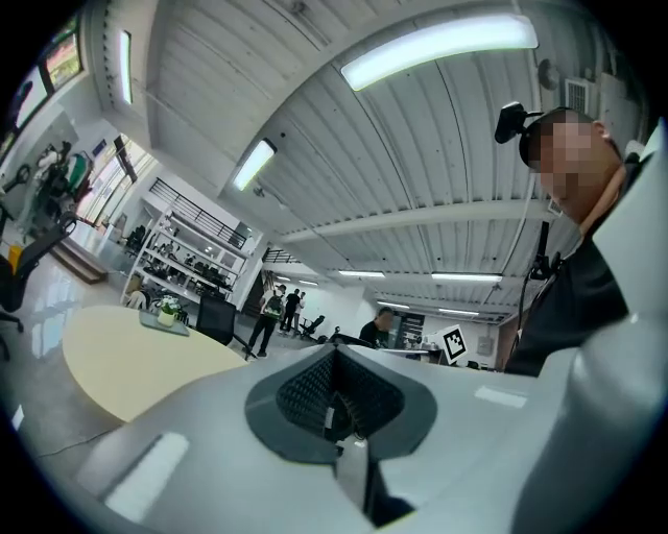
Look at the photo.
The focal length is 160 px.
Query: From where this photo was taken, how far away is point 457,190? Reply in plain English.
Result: Measured from the camera, point 457,190 is 142 centimetres away.
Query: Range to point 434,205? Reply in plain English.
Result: Point 434,205 sits 175 centimetres from the camera.
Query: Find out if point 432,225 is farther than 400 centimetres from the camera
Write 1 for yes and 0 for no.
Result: 0
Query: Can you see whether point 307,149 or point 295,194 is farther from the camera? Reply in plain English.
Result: Of point 307,149 and point 295,194, the more distant from the viewpoint is point 295,194.
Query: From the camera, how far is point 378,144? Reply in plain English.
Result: The distance between the lens and point 378,144 is 133 centimetres.
